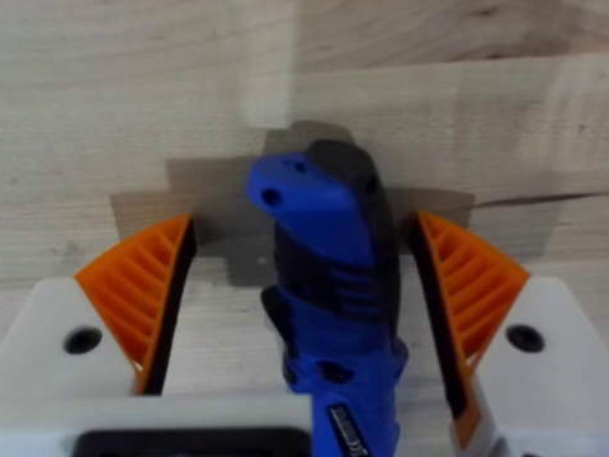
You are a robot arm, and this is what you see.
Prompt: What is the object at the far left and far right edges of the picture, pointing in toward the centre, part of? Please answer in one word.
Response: Gripper

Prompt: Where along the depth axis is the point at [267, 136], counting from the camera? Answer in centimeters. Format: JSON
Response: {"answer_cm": 17.7}

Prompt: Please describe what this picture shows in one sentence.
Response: A blue and black object lies on a pale wooden surface between two orange-ribbed gripper fingers with white mounts.

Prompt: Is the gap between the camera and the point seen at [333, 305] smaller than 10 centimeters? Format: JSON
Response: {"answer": false}

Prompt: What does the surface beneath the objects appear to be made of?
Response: Light-coloured wood

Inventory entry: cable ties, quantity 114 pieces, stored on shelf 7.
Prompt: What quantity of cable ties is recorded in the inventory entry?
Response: The recorded quantity is 114 pieces.

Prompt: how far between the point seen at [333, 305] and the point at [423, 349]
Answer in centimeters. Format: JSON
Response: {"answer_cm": 10.9}

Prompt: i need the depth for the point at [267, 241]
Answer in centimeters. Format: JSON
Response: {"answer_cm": 20.4}

